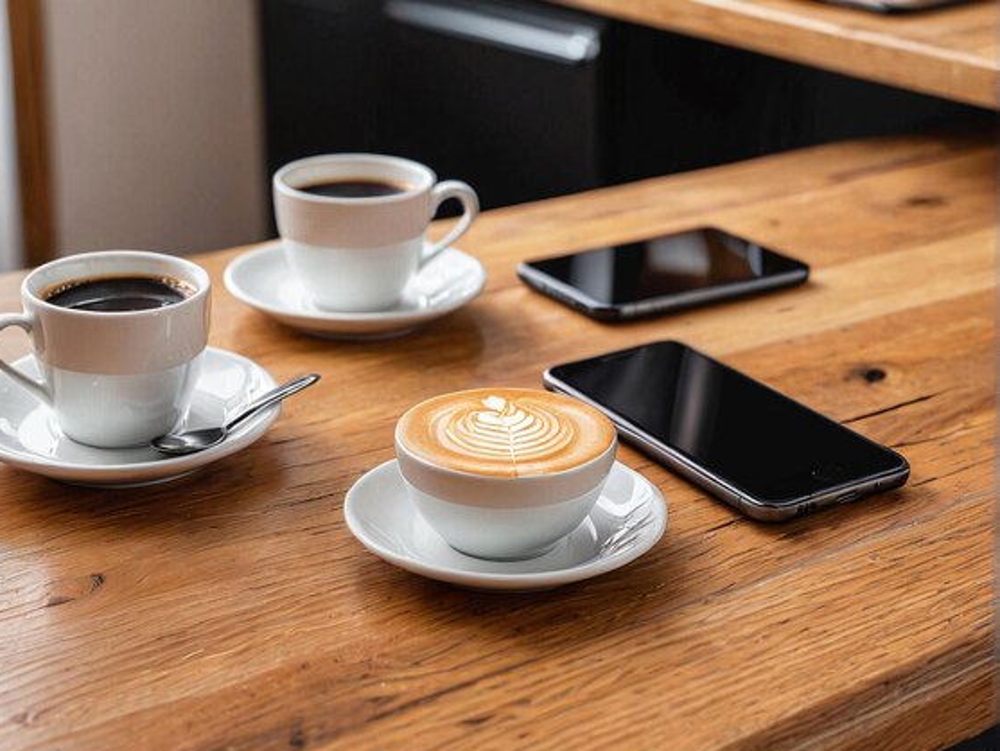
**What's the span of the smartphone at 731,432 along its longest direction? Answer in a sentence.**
I make the smartphone at 731,432 about 15.9 cm.

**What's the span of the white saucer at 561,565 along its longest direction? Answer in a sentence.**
I make the white saucer at 561,565 about 12.4 cm.

